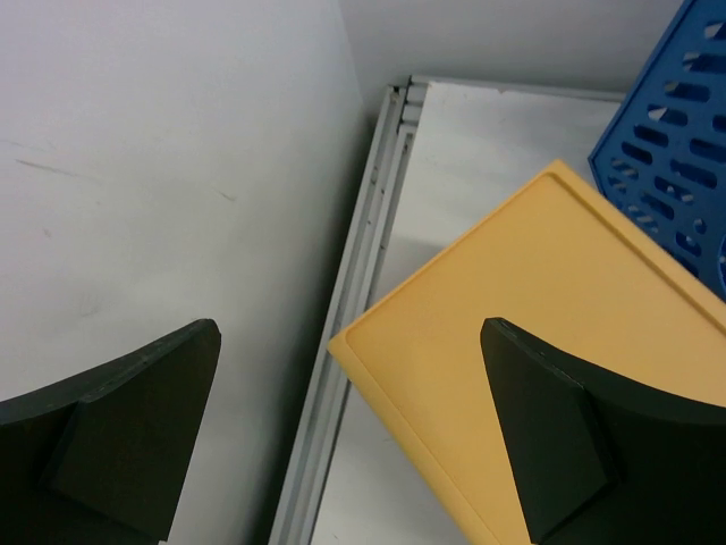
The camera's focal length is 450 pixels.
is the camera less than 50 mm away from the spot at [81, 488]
no
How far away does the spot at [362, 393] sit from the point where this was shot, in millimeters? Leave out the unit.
251
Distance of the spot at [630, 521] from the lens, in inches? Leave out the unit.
2.8
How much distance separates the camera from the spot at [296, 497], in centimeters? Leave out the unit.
49.3
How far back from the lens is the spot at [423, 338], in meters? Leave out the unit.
0.257
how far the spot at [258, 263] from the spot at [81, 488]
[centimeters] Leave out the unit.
38.3
